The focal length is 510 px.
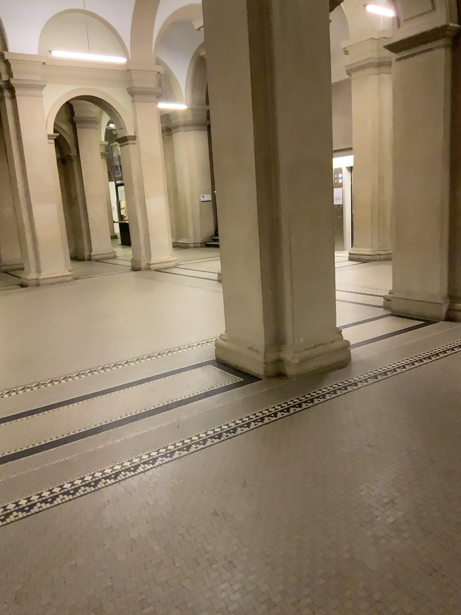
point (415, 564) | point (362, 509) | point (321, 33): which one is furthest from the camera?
point (321, 33)

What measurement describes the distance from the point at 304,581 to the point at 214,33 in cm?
401

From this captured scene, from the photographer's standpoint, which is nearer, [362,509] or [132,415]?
[362,509]

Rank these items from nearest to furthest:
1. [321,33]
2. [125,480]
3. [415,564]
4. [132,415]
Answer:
[415,564] → [125,480] → [132,415] → [321,33]

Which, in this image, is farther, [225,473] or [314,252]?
[314,252]

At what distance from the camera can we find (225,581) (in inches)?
84.0

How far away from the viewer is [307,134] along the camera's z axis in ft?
14.1

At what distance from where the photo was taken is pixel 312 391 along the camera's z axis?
13.5ft

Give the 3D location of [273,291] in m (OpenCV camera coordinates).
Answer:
(0.39, -0.09, 4.53)

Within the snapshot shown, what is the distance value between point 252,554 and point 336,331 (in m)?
2.86

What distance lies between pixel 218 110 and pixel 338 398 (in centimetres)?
261

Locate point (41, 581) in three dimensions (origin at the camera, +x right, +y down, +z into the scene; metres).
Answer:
(-0.81, 1.21, 2.20)

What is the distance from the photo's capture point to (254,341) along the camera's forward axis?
4602 millimetres

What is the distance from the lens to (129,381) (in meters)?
4.68

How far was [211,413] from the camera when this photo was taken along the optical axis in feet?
12.6

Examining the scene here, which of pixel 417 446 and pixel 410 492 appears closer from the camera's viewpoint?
pixel 410 492

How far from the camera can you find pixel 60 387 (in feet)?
15.2

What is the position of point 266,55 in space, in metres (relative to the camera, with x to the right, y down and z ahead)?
(0.30, -1.99, 4.15)

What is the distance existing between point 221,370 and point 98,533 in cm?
248

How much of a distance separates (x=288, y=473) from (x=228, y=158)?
272 centimetres

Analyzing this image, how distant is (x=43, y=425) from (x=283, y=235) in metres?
2.46

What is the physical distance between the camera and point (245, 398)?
4.10 meters

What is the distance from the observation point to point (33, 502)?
9.16 ft
